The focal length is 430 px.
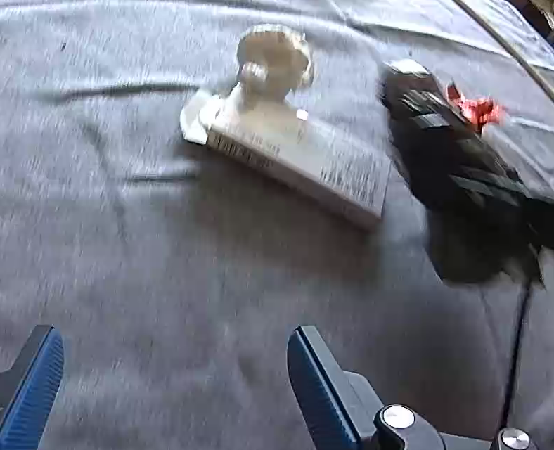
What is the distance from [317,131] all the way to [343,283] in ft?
0.288

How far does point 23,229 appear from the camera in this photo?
0.180m

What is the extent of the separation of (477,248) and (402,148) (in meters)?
0.060

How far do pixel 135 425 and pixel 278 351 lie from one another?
70mm

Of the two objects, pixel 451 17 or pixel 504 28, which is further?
pixel 504 28

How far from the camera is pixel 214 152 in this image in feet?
0.774

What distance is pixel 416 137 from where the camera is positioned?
0.198m

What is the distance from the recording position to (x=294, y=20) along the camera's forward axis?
0.334 metres

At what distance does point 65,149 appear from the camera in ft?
0.686

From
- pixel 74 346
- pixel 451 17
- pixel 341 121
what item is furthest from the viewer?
pixel 451 17

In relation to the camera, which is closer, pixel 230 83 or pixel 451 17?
pixel 230 83

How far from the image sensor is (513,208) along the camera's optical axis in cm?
17.0

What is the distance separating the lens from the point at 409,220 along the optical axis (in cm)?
25.3

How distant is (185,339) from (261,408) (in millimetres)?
45

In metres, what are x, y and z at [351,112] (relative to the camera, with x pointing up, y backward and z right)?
(0.076, -0.288, 0.054)

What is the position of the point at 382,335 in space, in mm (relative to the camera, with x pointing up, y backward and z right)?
(-54, -209, 55)

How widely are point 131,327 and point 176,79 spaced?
0.161m

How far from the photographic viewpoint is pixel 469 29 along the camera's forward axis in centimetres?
44.7

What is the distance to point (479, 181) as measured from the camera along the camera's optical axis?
18.3 cm

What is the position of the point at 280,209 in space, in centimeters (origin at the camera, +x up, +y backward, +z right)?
(0.8, -22.9, 0.2)

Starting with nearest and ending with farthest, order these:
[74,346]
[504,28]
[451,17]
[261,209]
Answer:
[74,346] → [261,209] → [451,17] → [504,28]

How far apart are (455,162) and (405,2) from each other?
1.073ft
